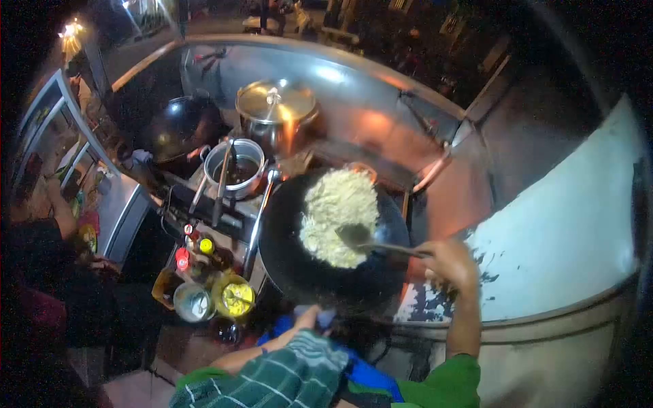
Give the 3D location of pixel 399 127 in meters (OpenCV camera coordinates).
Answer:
(0.310, -0.368, 0.836)

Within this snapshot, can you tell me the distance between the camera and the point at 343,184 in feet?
2.23

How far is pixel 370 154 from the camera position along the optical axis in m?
0.95

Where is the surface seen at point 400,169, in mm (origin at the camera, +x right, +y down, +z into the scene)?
(346, -202, 975)

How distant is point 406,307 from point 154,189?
1208 millimetres

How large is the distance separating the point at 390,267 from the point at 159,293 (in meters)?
0.81

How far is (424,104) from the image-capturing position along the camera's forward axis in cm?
75.8

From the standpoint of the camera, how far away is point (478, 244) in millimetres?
422

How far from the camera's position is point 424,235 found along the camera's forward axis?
0.95 metres

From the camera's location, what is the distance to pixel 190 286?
0.57 metres

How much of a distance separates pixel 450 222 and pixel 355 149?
555 millimetres

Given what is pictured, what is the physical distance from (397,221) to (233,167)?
65.1 centimetres

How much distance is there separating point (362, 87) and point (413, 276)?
784 mm

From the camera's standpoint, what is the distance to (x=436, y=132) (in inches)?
31.29

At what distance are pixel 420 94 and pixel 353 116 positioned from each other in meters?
0.32

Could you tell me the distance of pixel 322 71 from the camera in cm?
77.0

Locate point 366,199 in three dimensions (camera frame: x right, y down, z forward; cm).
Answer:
(12.1, -3.7, 69.2)

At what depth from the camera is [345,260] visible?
2.294ft
